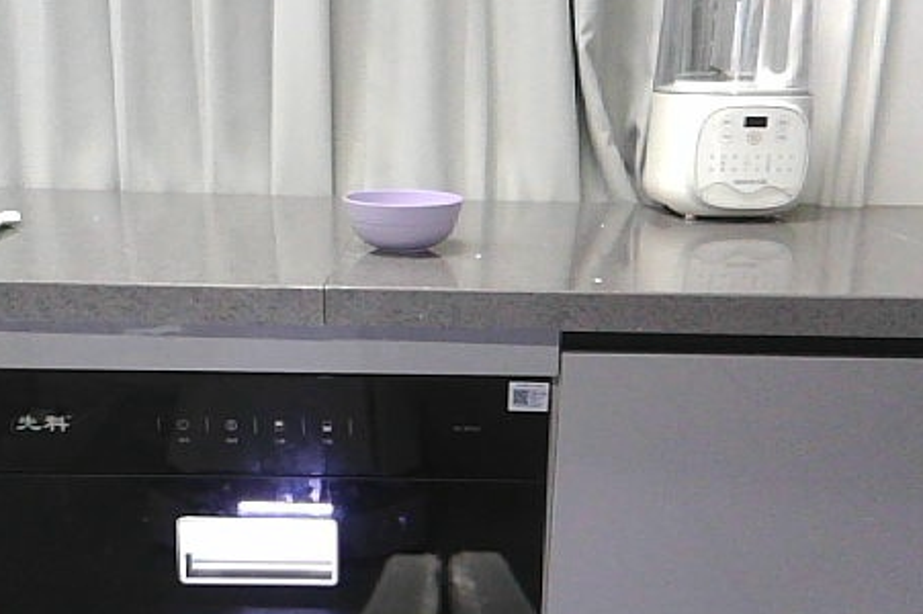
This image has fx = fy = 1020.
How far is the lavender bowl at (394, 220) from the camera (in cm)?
109.8
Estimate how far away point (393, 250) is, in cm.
111.6
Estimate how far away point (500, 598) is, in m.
0.10
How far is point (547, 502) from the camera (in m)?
1.05
